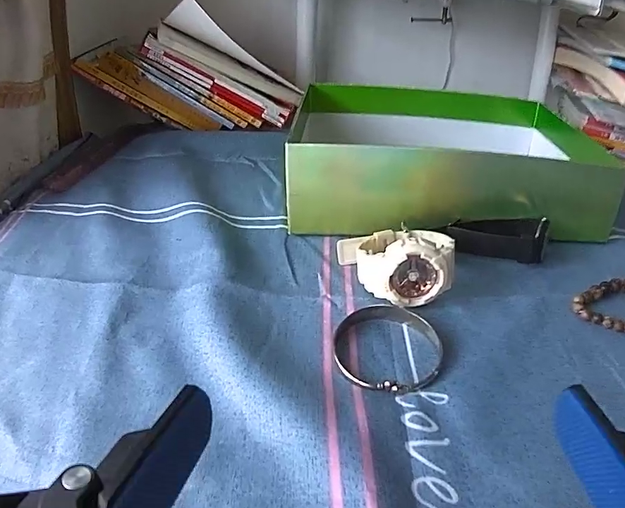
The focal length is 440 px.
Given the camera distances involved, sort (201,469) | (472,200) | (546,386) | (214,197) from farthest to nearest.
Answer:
(214,197) > (472,200) > (546,386) > (201,469)

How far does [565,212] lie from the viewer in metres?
0.300

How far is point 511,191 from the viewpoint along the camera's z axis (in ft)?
0.962

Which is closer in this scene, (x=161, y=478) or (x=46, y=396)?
(x=161, y=478)

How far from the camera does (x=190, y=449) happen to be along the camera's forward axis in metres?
0.096

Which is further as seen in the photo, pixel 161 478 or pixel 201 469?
pixel 201 469

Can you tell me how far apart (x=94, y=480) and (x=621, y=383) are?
0.252 metres

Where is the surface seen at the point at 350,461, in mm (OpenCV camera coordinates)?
(14, 90, 172)

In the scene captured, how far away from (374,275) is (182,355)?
0.120 m

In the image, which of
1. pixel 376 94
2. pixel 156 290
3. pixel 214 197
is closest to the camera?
pixel 156 290

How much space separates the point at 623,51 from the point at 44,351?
1.986ft

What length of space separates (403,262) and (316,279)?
6.5cm

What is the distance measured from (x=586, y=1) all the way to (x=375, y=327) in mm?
352

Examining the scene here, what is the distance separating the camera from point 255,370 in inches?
8.50

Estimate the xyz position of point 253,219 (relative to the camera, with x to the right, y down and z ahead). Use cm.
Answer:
(-4.8, -2.8, 35.2)

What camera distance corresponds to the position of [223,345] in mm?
229

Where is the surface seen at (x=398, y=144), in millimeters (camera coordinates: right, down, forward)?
(91, -119, 453)

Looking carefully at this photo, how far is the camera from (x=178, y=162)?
43.6 centimetres

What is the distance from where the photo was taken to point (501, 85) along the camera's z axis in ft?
1.999

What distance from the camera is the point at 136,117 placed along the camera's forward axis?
0.561 m

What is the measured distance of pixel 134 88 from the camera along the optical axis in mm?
500

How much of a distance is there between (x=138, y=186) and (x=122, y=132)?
0.630 ft

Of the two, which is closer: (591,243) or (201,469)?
(201,469)
